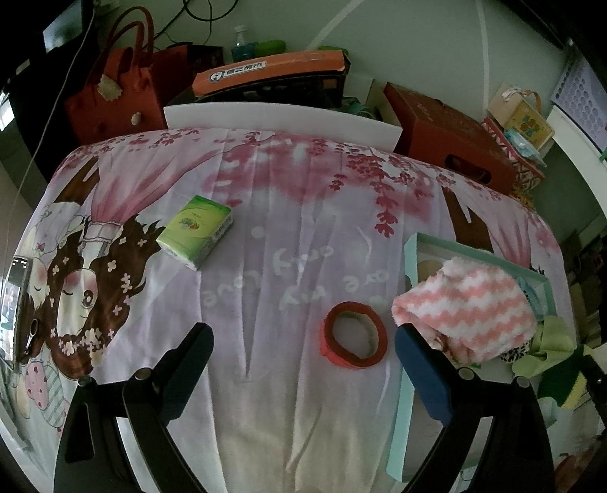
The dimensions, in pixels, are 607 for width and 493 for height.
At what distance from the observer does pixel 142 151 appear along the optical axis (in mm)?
269

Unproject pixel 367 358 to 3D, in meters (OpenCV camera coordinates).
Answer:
(0.050, 0.075, 0.166)

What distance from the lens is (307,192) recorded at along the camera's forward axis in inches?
10.15

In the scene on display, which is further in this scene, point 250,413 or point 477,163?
point 477,163

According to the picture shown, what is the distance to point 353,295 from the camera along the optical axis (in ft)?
0.67

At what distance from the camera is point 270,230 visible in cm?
22.7

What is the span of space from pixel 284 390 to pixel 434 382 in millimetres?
123

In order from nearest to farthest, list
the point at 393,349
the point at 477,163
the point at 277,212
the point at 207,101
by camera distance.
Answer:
the point at 393,349 < the point at 277,212 < the point at 207,101 < the point at 477,163

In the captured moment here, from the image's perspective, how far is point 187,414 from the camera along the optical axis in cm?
13.7

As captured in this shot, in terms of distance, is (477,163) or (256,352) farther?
(477,163)

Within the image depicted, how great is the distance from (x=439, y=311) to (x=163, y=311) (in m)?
0.22

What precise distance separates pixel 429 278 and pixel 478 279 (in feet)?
0.13

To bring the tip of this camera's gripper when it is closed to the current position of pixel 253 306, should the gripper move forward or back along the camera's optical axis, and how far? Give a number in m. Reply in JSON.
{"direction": "forward", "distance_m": 0.058}

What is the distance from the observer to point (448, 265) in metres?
0.16

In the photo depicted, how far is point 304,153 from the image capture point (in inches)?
11.57

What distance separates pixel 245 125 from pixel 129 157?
196 millimetres

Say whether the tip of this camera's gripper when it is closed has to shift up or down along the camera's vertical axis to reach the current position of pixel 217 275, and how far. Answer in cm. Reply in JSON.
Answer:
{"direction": "up", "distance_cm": 2.2}

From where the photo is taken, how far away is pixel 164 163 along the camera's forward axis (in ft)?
0.85

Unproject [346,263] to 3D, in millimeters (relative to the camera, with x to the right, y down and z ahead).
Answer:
(42, 2, 221)

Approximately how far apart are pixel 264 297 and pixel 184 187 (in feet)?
0.55

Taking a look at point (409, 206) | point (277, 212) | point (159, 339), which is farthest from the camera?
point (409, 206)

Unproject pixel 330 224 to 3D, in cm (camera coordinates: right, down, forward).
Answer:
(2.9, -3.8, 24.0)

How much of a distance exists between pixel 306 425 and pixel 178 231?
0.19 m

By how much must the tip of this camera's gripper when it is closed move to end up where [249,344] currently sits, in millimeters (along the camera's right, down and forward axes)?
(-42, 31, 42)

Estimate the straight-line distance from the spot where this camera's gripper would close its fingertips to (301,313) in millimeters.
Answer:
62

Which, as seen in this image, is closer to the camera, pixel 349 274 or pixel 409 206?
pixel 349 274

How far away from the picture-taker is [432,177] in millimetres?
312
